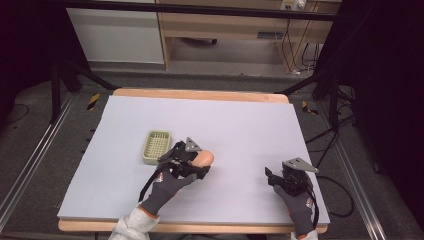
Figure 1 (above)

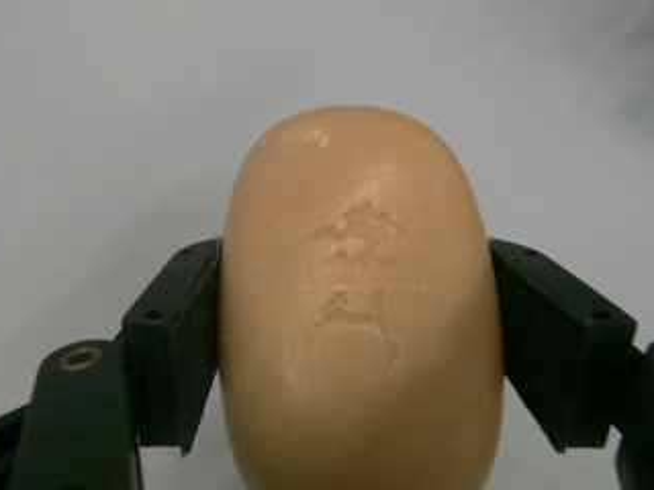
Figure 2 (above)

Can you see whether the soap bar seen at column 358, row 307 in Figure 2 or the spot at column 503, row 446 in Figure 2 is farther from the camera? It's the spot at column 503, row 446 in Figure 2.
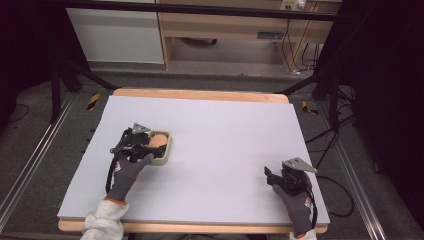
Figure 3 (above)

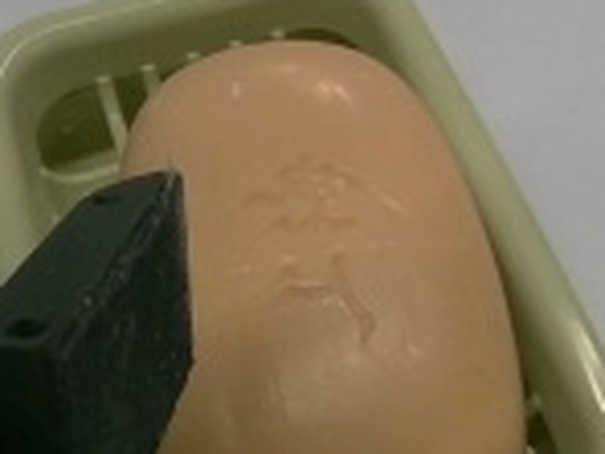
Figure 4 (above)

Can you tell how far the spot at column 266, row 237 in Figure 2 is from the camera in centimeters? Maybe 8.0 cm.
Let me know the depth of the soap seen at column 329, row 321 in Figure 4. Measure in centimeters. I'd say 12.5 cm.
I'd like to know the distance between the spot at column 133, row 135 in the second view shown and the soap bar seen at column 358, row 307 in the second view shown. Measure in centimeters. I get 16.6 cm.
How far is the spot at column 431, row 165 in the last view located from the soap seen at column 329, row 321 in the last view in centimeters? The distance is about 3.2 cm.
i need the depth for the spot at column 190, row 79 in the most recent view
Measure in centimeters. About 15.0 cm.
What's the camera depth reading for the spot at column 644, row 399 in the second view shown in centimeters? It's about 6.3 cm away.
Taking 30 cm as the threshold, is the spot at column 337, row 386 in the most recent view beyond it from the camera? No.
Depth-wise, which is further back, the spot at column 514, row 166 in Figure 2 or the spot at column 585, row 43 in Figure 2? The spot at column 585, row 43 in Figure 2 is further.
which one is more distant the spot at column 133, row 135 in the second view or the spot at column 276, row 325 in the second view The spot at column 133, row 135 in the second view is further.
